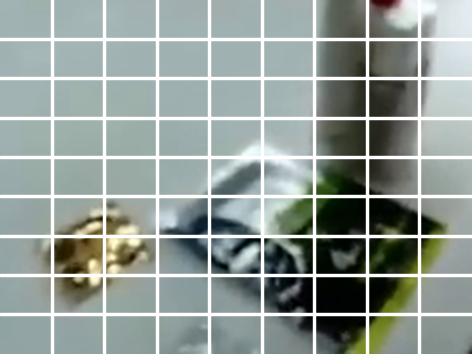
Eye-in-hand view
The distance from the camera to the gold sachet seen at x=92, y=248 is 28.2 cm.
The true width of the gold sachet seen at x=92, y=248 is 6.0 cm.
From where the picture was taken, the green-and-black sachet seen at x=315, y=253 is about 26.1 cm away.
